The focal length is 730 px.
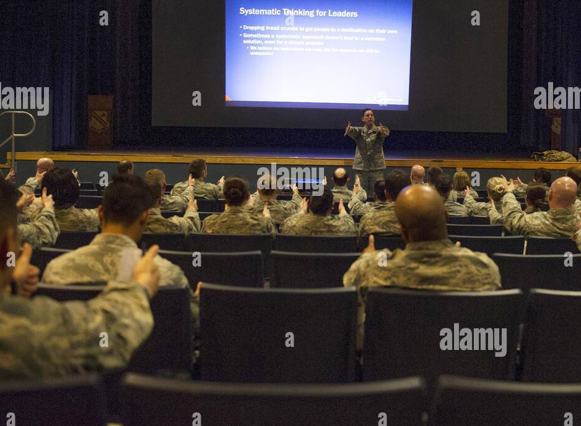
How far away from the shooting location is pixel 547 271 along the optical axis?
3.59m

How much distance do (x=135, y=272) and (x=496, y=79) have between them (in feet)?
39.1

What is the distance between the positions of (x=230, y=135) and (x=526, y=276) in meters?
10.1

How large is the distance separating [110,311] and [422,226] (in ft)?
4.50

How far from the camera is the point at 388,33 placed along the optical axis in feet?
40.8

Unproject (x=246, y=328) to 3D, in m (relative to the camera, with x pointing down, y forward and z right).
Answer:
(0.40, 2.54, -0.15)

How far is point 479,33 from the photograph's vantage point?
12794 millimetres

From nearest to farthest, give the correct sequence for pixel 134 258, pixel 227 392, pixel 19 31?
pixel 227 392, pixel 134 258, pixel 19 31

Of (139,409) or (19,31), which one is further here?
(19,31)

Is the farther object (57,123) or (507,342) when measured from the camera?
(57,123)

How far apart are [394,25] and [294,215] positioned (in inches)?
321

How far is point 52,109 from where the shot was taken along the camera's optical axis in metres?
12.3

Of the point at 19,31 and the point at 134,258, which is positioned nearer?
the point at 134,258

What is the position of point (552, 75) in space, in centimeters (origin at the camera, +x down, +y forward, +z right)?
(-252, 1338, 480)

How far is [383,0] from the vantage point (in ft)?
41.0

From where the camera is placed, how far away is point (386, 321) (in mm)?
2537

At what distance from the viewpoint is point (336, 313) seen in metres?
2.55

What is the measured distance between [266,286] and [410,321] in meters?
1.86

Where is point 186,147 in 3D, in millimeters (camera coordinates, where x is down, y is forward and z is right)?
(-1171, 13040, -1862)

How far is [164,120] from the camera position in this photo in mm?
12827

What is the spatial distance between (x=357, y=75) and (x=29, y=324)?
1120 centimetres

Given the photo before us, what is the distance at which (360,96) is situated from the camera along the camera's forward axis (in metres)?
12.3

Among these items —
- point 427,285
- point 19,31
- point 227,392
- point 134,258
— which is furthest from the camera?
point 19,31
